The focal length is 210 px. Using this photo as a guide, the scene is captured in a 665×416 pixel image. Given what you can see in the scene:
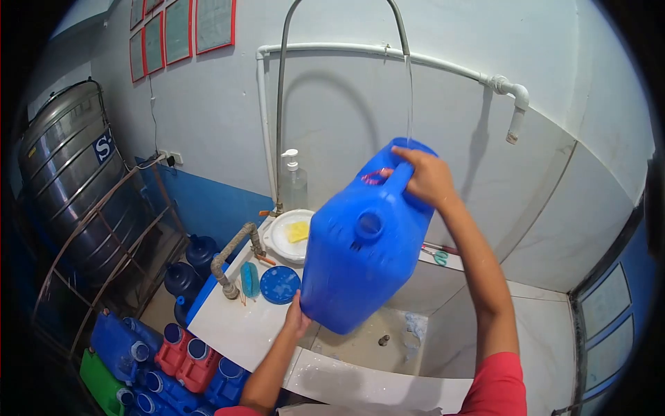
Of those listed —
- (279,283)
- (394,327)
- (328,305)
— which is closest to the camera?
(328,305)

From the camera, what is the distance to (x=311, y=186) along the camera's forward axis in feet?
2.439

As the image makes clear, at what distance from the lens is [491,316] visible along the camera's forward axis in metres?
0.232

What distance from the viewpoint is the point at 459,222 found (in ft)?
0.983

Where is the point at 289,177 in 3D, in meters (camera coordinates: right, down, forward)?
(-0.160, -0.104, 0.708)

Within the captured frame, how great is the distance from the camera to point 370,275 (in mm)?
268

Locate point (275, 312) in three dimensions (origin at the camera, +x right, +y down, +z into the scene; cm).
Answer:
(-17.0, 29.4, 53.1)

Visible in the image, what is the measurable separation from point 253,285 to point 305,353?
0.249 m

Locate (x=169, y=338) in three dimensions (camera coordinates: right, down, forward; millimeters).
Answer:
(-871, 684, 689)

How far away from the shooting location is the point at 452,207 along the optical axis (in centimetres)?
31.0

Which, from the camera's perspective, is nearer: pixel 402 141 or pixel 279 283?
pixel 402 141

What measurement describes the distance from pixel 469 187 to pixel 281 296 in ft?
2.099

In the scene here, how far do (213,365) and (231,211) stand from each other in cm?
83.0

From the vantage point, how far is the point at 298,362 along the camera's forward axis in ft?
1.421

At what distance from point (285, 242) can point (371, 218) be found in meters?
0.477

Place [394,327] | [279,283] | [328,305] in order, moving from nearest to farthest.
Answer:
[328,305] < [279,283] < [394,327]

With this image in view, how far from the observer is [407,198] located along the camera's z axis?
330 millimetres

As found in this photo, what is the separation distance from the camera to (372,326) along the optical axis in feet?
2.951

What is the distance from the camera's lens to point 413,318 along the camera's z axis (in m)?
0.911

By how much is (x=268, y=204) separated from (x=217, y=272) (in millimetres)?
484

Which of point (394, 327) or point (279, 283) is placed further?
point (394, 327)

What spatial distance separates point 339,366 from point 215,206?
103.9 cm

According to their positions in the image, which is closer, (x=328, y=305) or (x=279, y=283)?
(x=328, y=305)
